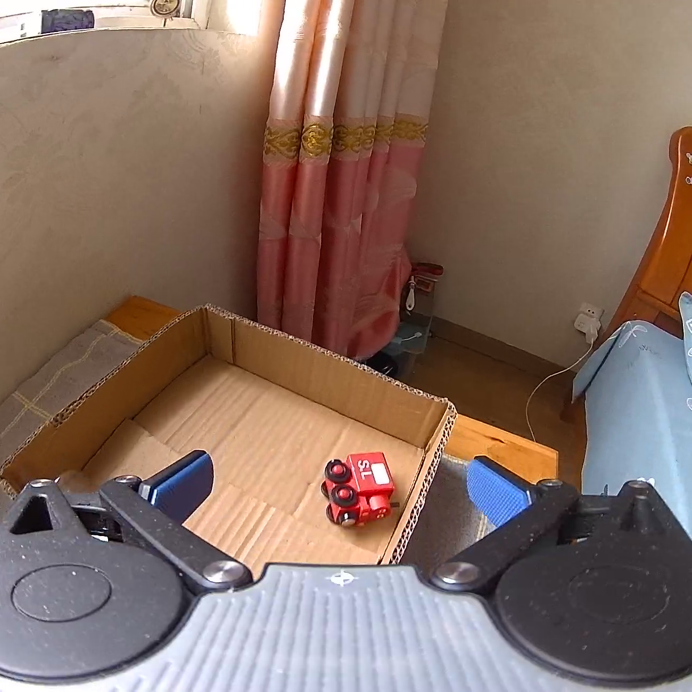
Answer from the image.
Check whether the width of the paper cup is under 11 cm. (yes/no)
The camera can't see the paper cup from here.

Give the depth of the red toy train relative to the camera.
Roughly 27.3 cm.

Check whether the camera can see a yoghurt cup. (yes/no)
No.

